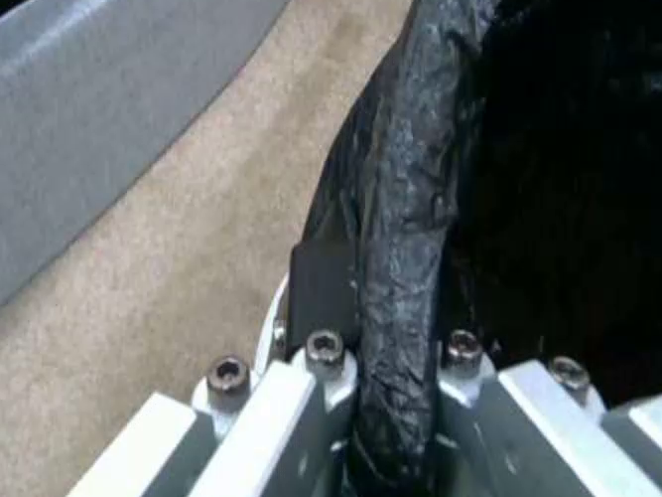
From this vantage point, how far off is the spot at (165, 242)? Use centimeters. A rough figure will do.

52 centimeters

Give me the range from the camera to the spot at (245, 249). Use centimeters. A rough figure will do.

53 centimeters

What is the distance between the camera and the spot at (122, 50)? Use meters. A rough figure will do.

0.47 meters

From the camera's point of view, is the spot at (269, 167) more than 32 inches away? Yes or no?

no

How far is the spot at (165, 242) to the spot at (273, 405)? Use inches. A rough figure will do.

19 inches

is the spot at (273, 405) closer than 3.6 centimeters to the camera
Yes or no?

no

